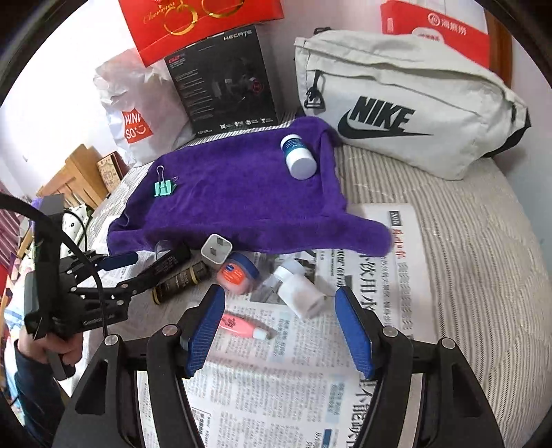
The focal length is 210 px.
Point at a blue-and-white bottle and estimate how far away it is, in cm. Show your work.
Position in the image: (298, 157)
Opposite edges: (285, 163), (310, 151)
Size in the image = sqrt((310 - 285)**2 + (163 - 151)**2) = 28 px
True size ~ 3.6 cm
Distance = focal length * true size / size in the image = 210 * 3.6 / 28 = 27.0 cm
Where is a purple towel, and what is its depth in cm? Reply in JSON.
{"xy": [241, 196], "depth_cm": 28.2}
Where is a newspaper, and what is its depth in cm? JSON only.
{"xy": [276, 396], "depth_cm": 13.5}
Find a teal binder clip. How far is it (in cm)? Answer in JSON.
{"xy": [164, 189], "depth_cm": 32.5}
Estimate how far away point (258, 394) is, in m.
0.138
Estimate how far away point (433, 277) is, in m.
0.167
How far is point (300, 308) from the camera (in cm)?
16.0
